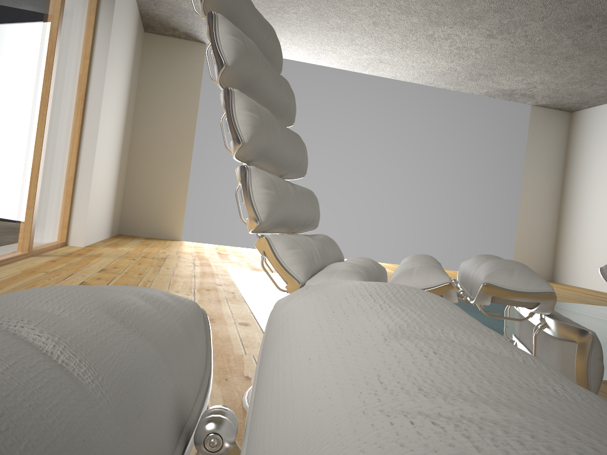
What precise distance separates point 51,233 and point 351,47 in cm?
380

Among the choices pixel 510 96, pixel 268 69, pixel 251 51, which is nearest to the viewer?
pixel 251 51

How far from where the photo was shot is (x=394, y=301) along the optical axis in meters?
0.23

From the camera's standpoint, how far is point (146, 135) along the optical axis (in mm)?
6337

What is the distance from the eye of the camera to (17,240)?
3035 millimetres

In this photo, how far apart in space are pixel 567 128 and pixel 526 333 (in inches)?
288

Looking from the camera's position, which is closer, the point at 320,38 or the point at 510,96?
the point at 320,38

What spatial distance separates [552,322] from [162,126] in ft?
19.6

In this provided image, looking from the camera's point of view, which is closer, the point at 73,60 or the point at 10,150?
the point at 10,150

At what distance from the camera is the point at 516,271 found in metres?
0.93

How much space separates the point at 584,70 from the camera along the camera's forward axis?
579 cm

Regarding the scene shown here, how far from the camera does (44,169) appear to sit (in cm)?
340

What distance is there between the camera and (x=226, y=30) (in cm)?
105

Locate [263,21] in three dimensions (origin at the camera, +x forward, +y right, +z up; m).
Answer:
(1.36, -0.10, 0.49)

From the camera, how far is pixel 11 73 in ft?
8.57

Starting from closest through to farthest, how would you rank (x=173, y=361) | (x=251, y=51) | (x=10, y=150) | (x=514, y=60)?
(x=173, y=361)
(x=251, y=51)
(x=10, y=150)
(x=514, y=60)

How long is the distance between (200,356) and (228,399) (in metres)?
0.93

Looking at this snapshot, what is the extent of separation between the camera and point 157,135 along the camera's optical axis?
6365mm

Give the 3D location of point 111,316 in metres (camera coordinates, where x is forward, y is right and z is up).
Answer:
(0.24, -0.09, -0.05)

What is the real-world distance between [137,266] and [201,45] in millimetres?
3905

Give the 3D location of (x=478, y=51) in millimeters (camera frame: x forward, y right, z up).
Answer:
(5614, 1872, 1710)

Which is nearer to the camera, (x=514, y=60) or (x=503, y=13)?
(x=503, y=13)

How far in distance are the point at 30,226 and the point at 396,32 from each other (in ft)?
12.8
